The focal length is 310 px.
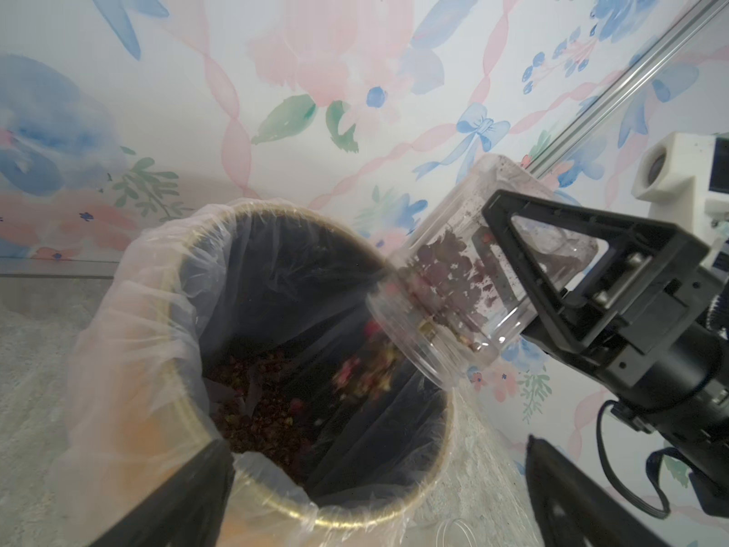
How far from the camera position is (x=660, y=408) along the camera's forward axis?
0.483ft

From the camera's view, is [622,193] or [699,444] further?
[622,193]

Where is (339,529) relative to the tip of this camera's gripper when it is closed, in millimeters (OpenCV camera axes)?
(-17, 60, 48)

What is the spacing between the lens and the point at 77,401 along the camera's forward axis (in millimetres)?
137

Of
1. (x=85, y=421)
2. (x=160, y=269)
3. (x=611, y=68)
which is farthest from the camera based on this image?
(x=611, y=68)

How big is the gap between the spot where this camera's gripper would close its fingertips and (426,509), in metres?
0.491

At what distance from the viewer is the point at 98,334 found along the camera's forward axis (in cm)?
14.0

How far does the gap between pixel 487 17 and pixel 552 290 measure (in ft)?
1.363

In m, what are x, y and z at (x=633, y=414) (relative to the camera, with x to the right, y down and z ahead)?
(0.145, 0.071, 0.156)

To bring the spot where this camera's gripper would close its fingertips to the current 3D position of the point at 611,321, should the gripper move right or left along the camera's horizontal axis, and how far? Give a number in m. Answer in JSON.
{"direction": "right", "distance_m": 0.107}

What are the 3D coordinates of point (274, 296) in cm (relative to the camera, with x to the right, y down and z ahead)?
(-9.6, 2.4, 33.3)

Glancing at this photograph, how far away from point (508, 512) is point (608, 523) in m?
0.682

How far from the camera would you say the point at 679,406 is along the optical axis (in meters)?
0.141

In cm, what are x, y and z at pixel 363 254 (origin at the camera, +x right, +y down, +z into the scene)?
(-0.1, -1.7, 30.9)

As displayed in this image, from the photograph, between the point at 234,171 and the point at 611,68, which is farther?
the point at 611,68

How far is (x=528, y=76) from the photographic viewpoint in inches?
19.70

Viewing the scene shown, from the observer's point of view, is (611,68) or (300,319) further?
(611,68)

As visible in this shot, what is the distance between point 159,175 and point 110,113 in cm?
7.5

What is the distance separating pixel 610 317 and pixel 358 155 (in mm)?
416

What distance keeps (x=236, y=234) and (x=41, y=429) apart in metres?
0.267

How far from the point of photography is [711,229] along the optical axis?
0.484 feet

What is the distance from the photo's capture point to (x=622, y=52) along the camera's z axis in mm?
544

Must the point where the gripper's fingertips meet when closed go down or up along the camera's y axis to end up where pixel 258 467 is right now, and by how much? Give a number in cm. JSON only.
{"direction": "down", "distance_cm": 2.8}

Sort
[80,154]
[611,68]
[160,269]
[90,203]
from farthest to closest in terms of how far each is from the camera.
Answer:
[611,68] → [90,203] → [80,154] → [160,269]

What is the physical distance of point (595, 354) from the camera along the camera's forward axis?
14.5cm

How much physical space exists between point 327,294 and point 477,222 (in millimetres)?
199

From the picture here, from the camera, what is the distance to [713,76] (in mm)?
521
